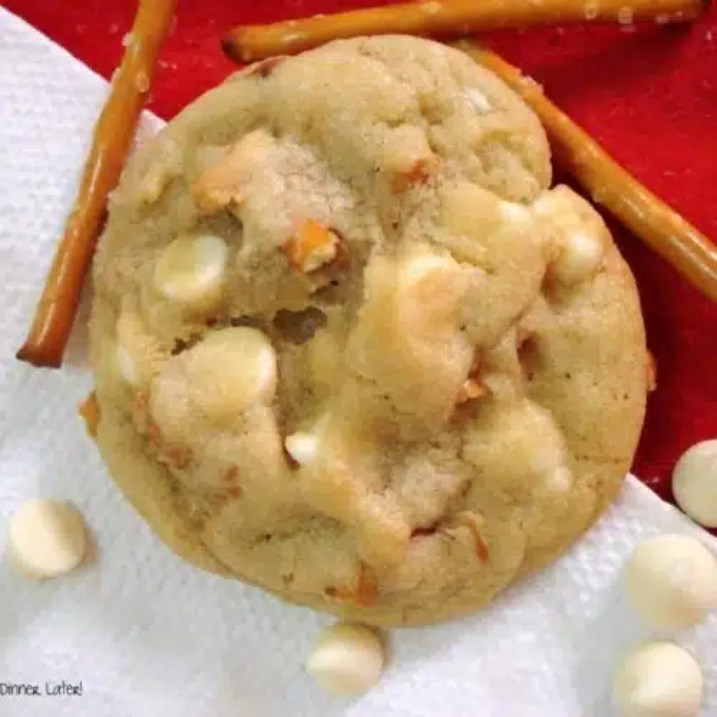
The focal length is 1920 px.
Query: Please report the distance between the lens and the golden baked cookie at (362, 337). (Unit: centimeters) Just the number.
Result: 23.4
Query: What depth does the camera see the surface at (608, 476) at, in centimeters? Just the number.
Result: 24.6
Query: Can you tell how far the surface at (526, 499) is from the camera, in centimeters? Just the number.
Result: 24.3
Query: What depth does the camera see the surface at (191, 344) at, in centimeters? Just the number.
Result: 24.5
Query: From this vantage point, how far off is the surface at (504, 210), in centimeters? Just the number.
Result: 23.6
